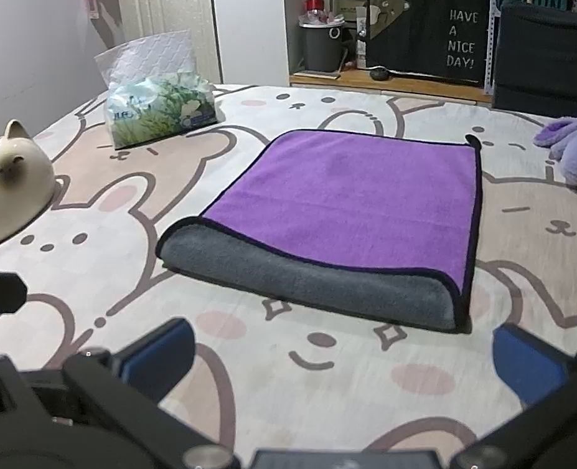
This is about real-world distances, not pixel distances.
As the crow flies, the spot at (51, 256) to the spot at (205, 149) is 279 millimetres.
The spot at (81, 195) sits 603 millimetres from the camera.
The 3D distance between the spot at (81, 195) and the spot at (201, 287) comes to 285 millimetres.
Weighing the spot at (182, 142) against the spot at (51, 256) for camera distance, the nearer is the spot at (51, 256).
